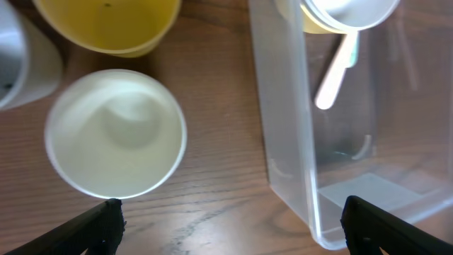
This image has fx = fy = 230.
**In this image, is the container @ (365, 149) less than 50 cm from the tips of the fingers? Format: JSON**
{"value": true}

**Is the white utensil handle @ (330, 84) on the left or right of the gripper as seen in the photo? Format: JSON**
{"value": "right"}

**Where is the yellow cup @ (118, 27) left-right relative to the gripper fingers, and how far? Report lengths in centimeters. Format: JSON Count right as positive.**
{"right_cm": -9.5}

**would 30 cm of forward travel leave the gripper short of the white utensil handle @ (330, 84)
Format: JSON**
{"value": false}

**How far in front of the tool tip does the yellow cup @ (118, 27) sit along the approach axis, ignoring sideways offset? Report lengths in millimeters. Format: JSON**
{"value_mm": 147}

